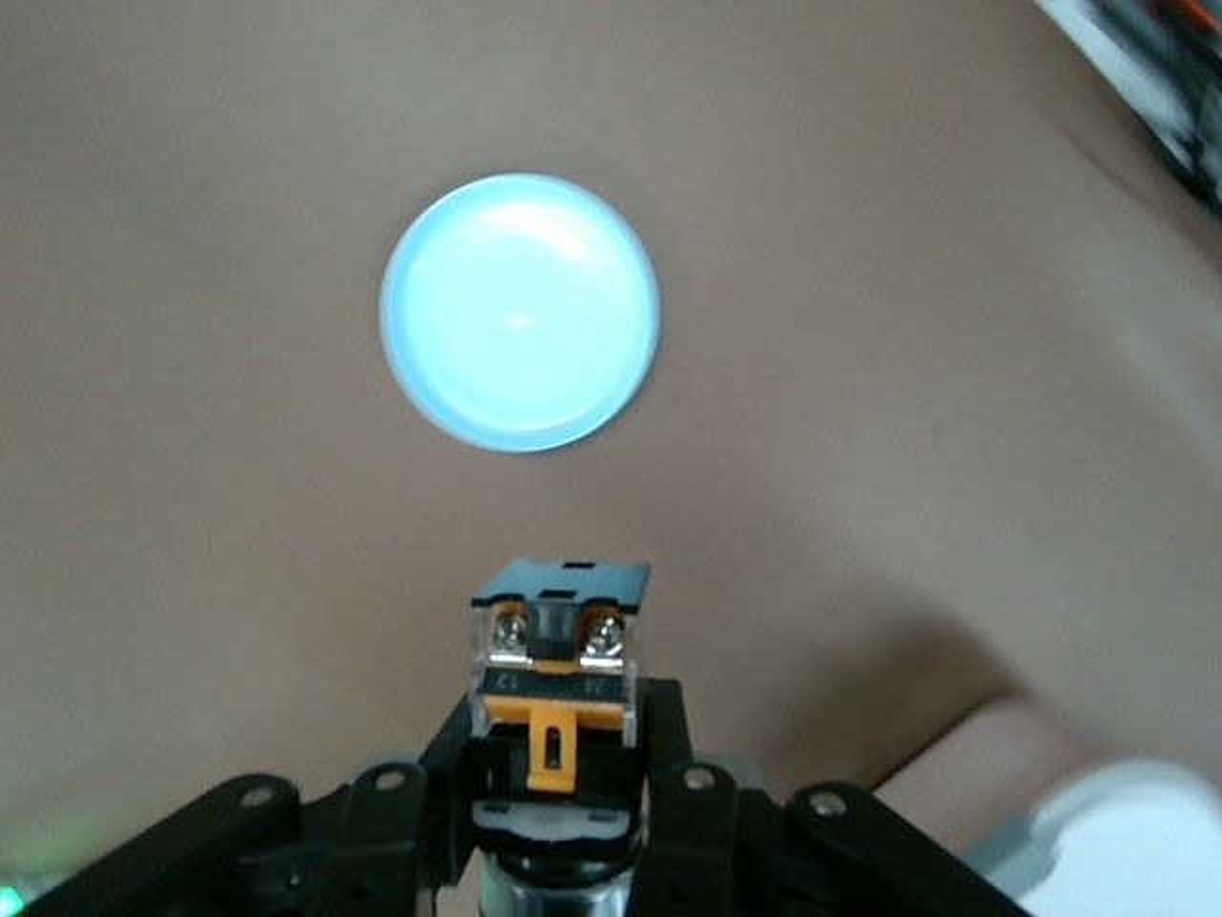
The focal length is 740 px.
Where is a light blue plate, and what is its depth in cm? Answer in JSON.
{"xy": [520, 287], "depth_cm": 51.5}
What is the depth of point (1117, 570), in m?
0.567
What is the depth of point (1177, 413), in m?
0.544
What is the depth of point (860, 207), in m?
0.514
